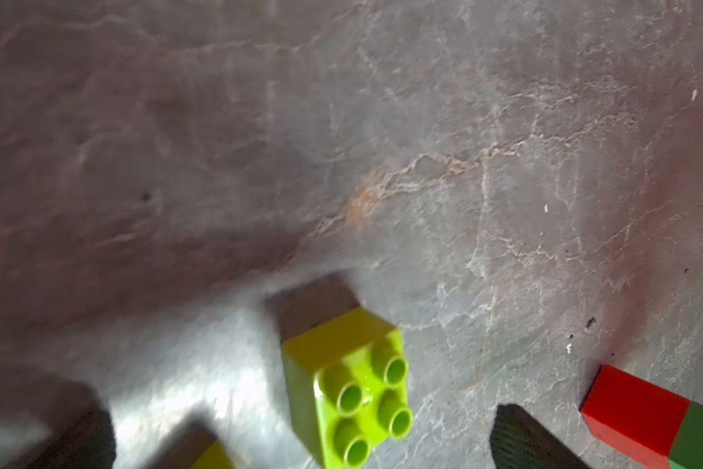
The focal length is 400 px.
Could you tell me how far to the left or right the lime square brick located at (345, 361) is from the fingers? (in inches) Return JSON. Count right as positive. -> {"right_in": 0.4}
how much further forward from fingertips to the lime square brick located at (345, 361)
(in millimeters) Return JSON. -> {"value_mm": 16}
